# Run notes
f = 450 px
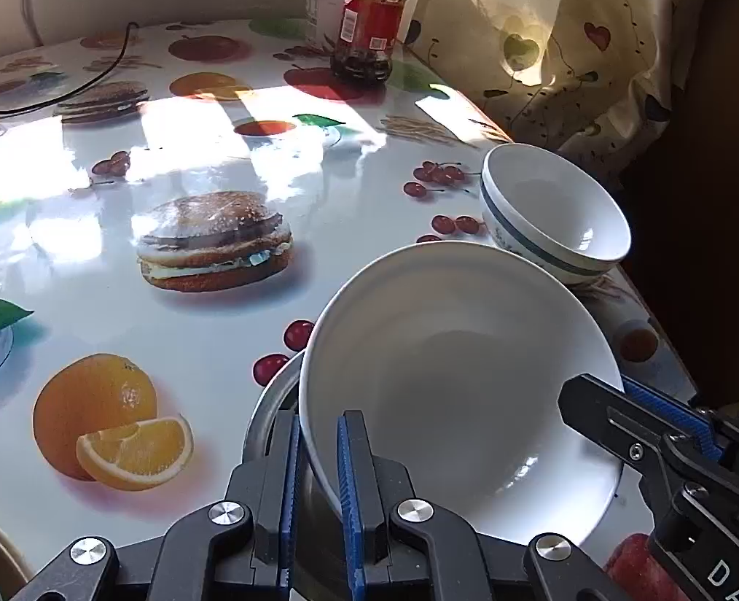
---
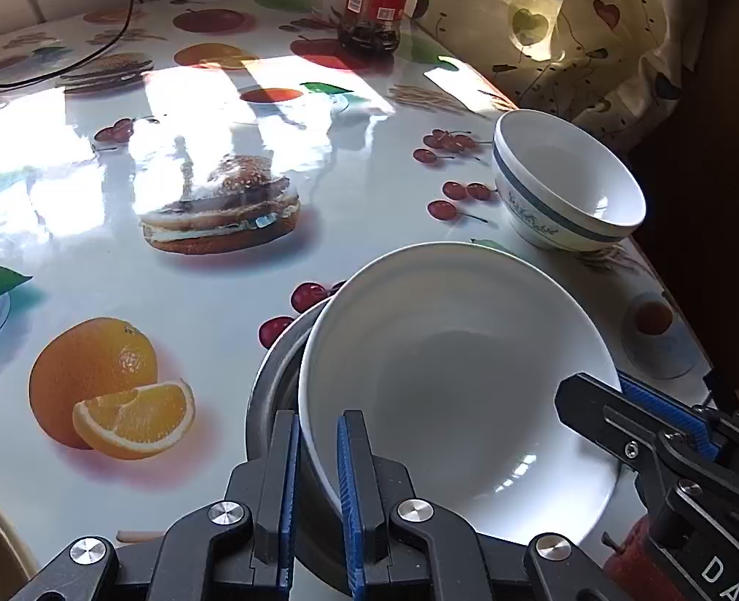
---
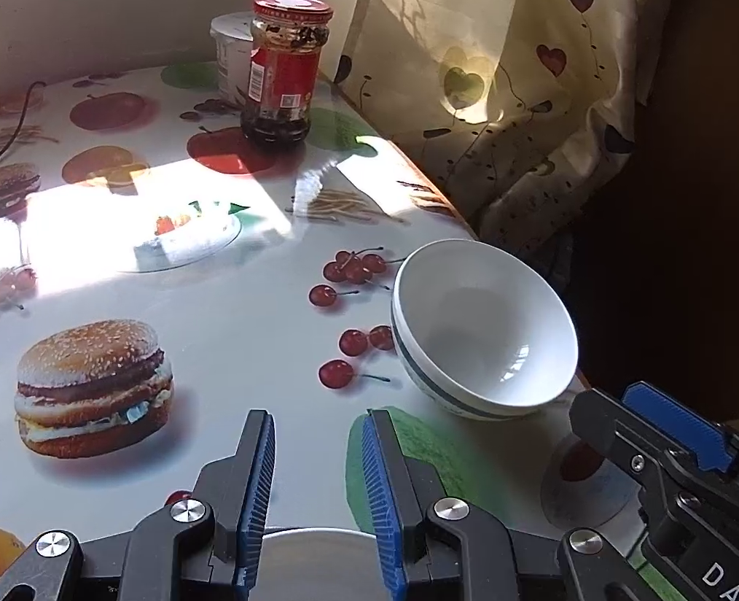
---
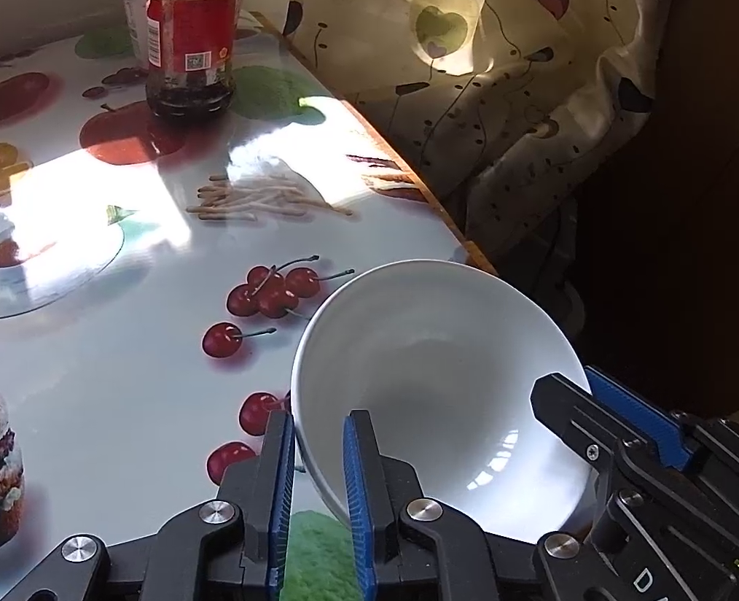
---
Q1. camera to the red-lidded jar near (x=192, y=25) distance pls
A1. ~8.7 inches.

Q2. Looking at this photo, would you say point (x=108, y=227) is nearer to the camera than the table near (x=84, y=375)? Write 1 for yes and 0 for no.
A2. 0

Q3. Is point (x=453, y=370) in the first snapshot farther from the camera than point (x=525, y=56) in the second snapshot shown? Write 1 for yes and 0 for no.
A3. 0

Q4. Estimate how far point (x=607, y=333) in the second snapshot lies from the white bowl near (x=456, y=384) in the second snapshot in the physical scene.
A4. ~6.0 inches.

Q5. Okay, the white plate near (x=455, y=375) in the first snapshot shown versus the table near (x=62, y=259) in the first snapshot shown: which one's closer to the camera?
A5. The white plate.

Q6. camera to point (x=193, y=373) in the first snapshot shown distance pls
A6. ~8.0 inches.

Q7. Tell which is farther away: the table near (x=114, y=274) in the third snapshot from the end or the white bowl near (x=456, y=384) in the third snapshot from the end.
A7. The table.

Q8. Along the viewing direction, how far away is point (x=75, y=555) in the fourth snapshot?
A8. ~2.2 inches.

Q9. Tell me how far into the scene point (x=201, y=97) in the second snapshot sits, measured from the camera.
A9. ~12.2 inches.

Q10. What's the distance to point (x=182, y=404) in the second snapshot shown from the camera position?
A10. ~6.9 inches.

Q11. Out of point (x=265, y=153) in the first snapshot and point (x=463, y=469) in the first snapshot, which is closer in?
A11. Point (x=463, y=469) in the first snapshot.

